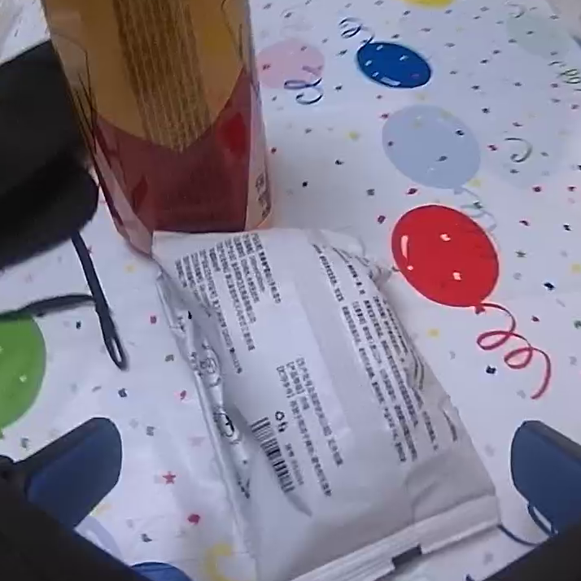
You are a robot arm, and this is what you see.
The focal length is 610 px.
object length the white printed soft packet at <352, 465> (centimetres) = 11.1
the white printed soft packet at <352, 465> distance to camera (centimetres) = 15.6
